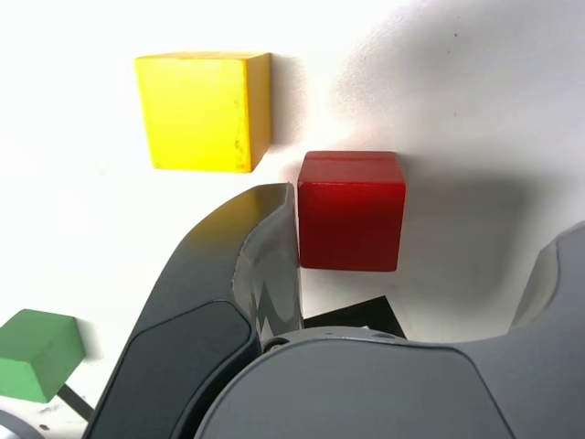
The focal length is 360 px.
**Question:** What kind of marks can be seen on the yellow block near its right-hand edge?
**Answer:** It has small dark specks or scuffs near that edge.

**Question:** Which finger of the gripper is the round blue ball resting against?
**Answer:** There is no round blue ball; the object next to the gripper's left finger is a red block.

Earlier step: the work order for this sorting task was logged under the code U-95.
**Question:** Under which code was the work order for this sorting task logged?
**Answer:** The work order was logged under the code U-95.

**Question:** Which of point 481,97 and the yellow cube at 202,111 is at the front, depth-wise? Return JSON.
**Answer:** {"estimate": "yellow cube at 202,111"}

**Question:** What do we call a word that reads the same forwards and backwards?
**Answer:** A word that reads the same in both directions is called a palindrome.

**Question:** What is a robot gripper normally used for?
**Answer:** It is normally used for grasping, holding and moving objects.

